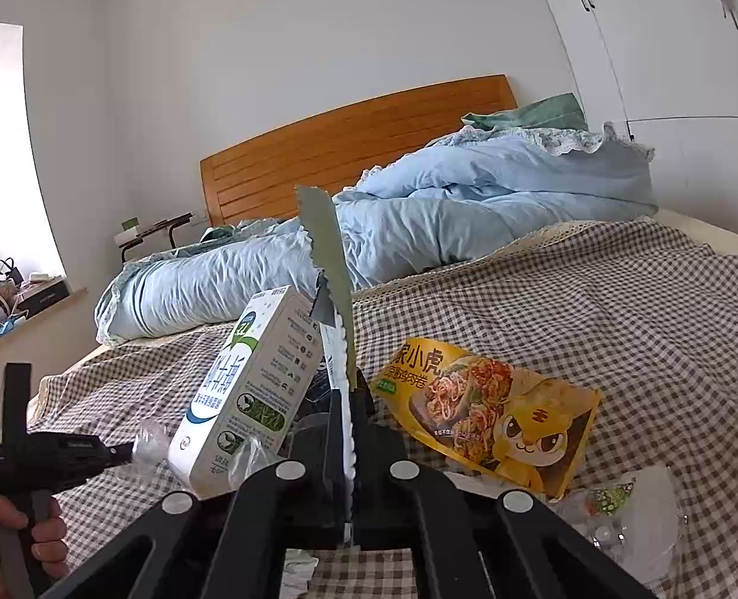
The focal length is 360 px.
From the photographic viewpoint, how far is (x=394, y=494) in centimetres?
7.8

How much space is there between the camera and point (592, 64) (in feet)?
4.251

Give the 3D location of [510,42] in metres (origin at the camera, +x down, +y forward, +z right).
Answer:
(-1.402, 1.506, 0.795)

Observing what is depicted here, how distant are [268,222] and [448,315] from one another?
1.026 meters

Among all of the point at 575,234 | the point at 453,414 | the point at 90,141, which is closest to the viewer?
the point at 453,414

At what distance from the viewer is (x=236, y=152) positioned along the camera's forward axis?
1.783 m

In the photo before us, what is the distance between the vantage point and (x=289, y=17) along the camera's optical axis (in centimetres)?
154.3

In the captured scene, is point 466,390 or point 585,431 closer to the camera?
point 585,431

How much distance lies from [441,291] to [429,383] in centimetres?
32.3

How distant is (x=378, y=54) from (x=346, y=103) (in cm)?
33.7

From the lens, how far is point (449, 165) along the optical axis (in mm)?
714

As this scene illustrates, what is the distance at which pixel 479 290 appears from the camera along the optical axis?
0.553 metres

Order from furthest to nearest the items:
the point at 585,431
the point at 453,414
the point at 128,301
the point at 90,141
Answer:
the point at 90,141
the point at 128,301
the point at 453,414
the point at 585,431

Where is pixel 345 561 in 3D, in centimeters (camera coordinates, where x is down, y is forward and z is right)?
(18.5, 20.7, -1.4)

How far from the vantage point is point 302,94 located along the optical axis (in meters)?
1.707

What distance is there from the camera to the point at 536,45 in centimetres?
148.9

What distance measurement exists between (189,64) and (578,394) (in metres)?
2.384

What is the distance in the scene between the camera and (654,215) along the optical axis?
1.917 ft

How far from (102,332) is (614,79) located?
2.262m

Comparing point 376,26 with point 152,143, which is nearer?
point 376,26

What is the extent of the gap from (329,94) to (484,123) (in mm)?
1274

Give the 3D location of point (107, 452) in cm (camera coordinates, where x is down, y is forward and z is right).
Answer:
(13.7, 24.0, -23.2)

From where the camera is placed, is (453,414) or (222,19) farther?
(222,19)
